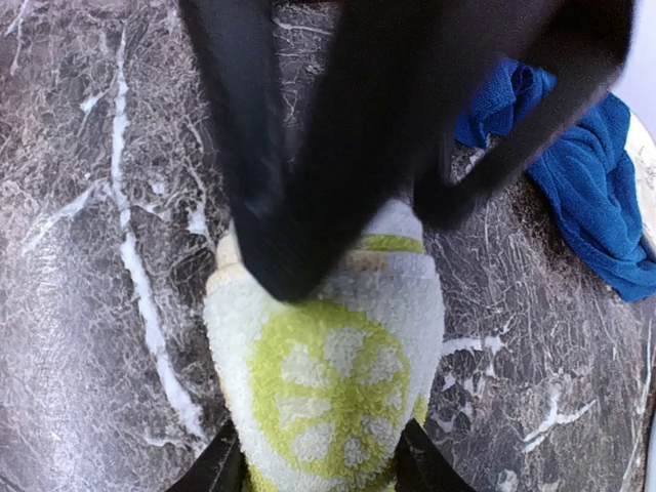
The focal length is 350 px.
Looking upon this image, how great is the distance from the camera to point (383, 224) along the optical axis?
74 mm

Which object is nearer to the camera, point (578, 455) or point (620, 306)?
point (578, 455)

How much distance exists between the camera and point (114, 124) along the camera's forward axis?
0.371 feet

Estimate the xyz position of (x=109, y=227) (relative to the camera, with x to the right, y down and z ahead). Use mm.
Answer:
(-70, -7, 103)

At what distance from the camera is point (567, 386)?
0.141 metres

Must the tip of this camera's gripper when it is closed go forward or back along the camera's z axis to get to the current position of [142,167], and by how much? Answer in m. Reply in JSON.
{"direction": "forward", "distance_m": 0.019}

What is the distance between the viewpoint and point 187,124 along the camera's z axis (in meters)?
0.122

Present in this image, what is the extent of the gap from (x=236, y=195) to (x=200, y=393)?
68 millimetres

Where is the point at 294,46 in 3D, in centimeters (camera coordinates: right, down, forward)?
(-1.2, -9.8, 15.2)

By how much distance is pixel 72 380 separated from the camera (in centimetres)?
8.4

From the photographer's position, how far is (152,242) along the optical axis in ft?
0.348

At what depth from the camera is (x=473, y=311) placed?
13.5 cm

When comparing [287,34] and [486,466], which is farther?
[287,34]

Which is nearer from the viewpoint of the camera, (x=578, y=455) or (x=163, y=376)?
(x=163, y=376)

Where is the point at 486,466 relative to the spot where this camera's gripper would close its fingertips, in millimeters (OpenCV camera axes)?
(70, 40, 22)

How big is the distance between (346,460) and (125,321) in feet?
0.250

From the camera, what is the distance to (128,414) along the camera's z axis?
0.087 m

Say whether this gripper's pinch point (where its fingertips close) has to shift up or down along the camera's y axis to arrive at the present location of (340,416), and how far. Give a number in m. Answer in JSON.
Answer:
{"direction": "up", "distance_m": 0.018}

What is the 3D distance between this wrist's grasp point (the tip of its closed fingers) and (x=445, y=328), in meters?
0.064

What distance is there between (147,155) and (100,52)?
0.065m

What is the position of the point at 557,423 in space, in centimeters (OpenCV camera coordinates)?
(12.0, 8.9, 13.2)

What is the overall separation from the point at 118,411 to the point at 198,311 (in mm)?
42

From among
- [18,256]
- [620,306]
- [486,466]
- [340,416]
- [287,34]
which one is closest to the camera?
[340,416]

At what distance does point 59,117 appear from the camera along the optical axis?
0.350ft

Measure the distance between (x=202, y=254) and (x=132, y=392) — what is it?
0.050 m

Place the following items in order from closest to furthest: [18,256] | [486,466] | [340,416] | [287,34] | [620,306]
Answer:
[340,416]
[18,256]
[486,466]
[287,34]
[620,306]

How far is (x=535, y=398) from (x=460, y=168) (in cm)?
11.7
